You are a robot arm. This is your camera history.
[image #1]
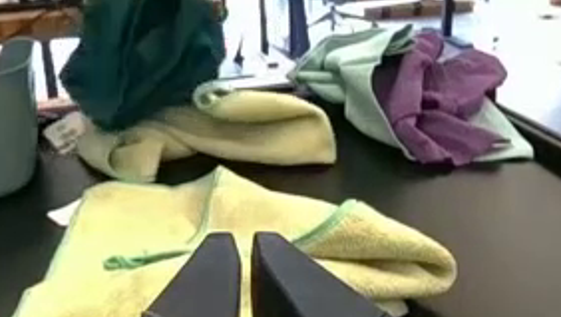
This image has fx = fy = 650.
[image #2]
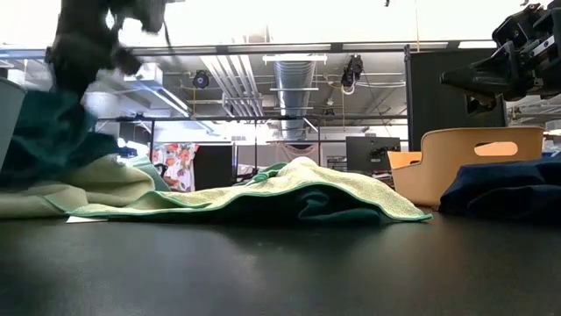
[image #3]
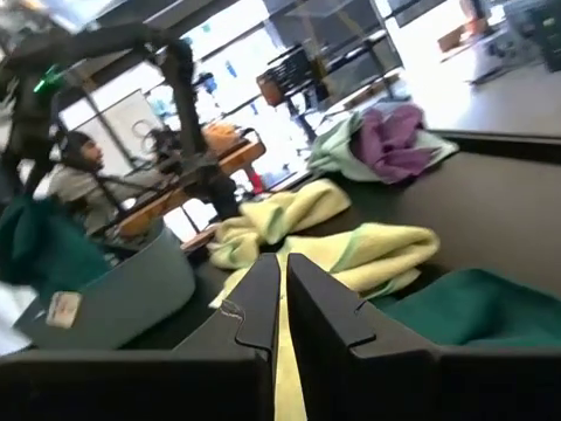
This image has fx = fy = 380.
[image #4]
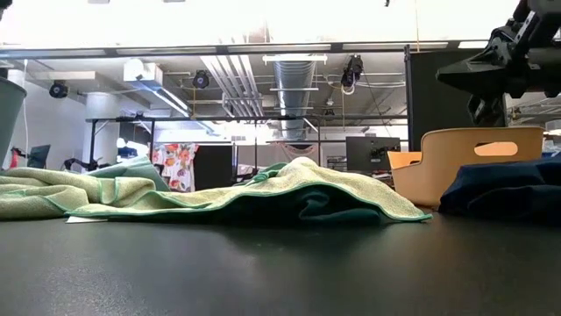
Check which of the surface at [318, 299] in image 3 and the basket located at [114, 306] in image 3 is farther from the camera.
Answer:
The basket located at [114, 306] in image 3.
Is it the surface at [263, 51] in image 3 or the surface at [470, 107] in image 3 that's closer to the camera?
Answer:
The surface at [470, 107] in image 3.
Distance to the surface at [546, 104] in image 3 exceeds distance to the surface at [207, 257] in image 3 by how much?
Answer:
182.5 centimeters.
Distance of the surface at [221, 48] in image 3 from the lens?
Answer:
404.3 centimeters.
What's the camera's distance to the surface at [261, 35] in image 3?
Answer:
410.2 centimeters.
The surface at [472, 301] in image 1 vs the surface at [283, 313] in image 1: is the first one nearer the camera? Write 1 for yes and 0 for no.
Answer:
0
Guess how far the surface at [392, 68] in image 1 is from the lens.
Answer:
69.2 centimeters.
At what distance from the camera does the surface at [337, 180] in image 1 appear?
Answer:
59.6 centimeters.
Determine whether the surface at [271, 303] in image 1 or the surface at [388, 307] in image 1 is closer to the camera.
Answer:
The surface at [271, 303] in image 1.
